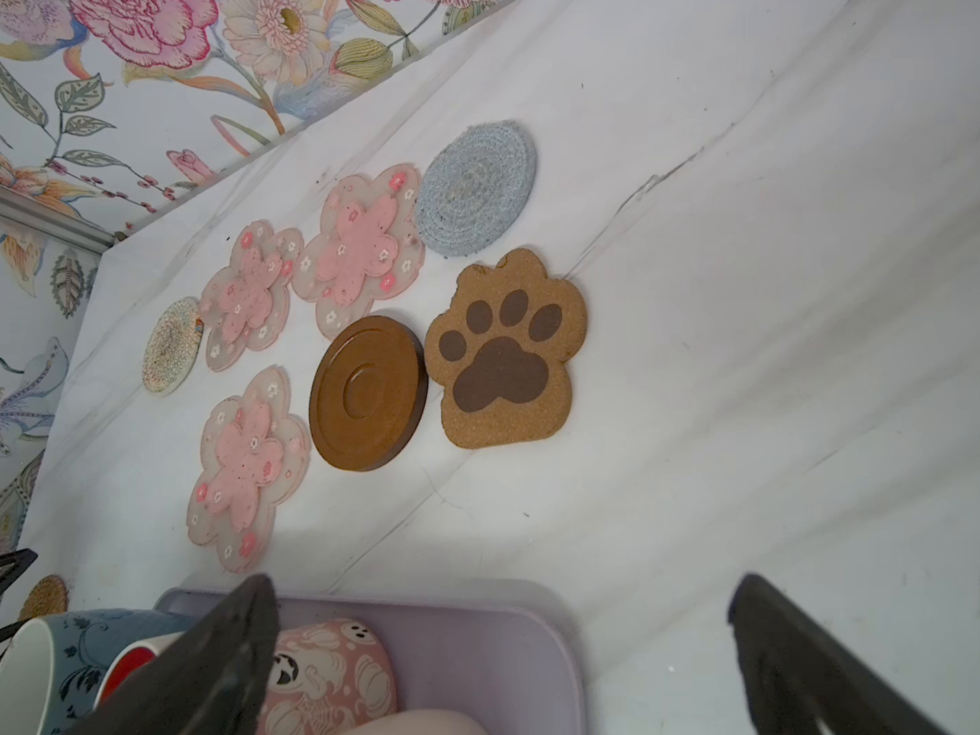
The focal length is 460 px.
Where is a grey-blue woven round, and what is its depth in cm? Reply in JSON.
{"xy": [477, 181], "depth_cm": 35.2}
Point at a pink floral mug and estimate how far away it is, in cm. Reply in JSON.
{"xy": [330, 677], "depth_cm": 23.7}
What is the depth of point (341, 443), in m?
0.340
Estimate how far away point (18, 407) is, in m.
0.660
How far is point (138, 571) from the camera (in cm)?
43.5
